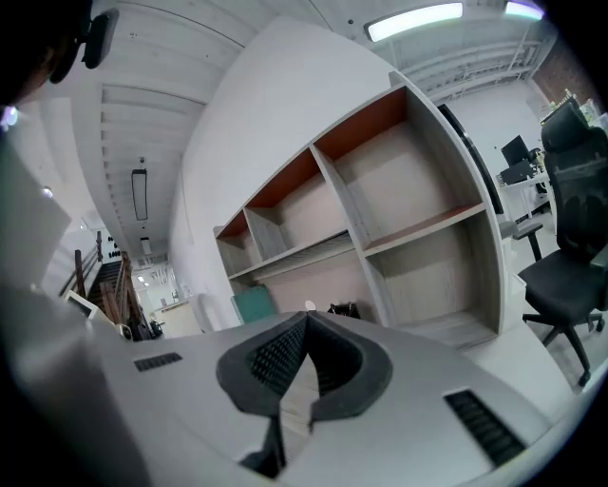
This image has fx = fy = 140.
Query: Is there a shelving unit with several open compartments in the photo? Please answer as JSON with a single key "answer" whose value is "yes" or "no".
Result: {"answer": "yes"}
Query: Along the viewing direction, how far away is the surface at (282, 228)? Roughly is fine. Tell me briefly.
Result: Approximately 22 inches.
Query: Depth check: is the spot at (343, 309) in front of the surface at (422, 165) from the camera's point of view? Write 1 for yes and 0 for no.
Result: 0
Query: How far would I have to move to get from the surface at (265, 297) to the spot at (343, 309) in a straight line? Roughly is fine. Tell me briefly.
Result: About 16 inches.
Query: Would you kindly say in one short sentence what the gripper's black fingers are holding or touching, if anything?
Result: The gripper's fingers do not appear to be holding any object.
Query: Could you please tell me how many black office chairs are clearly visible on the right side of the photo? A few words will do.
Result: One office chair.
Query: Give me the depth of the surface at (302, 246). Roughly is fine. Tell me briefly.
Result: Looks like 14 inches.
